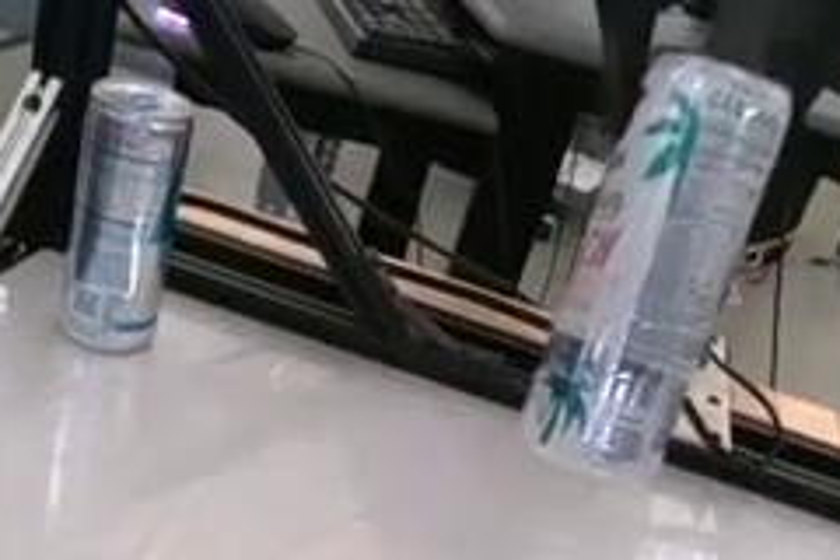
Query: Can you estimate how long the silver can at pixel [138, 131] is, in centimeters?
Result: 14.2 centimetres end to end.
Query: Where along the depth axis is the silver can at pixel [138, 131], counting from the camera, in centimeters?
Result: Looks like 56.7 centimetres.
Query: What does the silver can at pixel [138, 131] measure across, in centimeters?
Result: Best guess: 5.1 centimetres.
